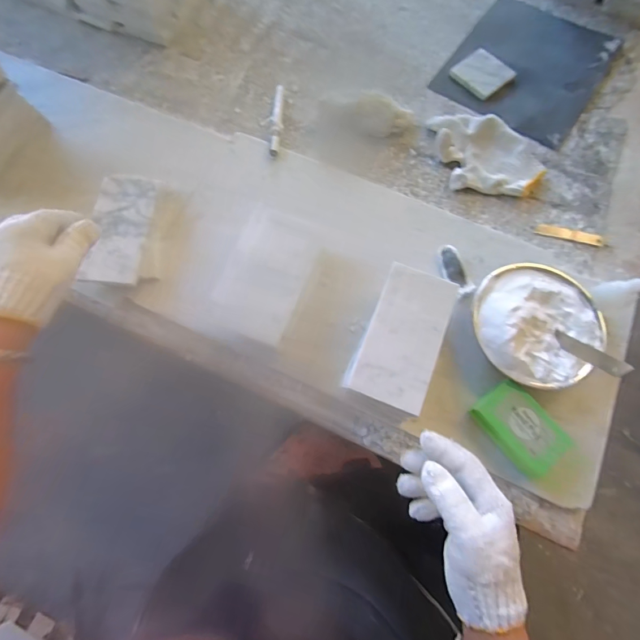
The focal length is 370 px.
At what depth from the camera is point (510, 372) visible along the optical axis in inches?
16.63

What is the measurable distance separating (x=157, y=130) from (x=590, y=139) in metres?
0.67

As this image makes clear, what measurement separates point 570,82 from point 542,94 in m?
0.05

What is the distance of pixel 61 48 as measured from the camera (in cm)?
63.9

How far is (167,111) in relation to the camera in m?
0.59

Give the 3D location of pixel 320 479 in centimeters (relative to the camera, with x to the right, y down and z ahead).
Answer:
(0.0, 23.8, 55.4)

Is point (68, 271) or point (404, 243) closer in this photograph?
point (68, 271)

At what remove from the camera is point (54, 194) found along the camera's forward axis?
59.4 centimetres

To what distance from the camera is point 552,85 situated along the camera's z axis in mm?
600

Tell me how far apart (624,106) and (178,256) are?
0.73 m

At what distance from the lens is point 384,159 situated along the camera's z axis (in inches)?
21.78

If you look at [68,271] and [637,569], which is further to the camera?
[637,569]

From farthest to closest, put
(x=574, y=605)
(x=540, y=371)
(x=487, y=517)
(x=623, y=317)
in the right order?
1. (x=574, y=605)
2. (x=623, y=317)
3. (x=540, y=371)
4. (x=487, y=517)

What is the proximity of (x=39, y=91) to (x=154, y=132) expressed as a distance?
195 millimetres

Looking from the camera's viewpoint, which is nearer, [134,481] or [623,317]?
[623,317]

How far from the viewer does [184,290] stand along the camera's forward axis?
1.612 ft

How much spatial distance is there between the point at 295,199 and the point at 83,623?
0.71m

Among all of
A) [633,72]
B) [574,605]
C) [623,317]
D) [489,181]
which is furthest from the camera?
[574,605]

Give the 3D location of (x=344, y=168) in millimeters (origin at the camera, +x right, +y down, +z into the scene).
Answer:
(36, -225, 549)

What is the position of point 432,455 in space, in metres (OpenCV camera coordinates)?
(0.108, 0.130, 0.354)

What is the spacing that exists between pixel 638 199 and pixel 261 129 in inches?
22.44

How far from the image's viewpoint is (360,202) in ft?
1.74

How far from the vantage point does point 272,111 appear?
585mm
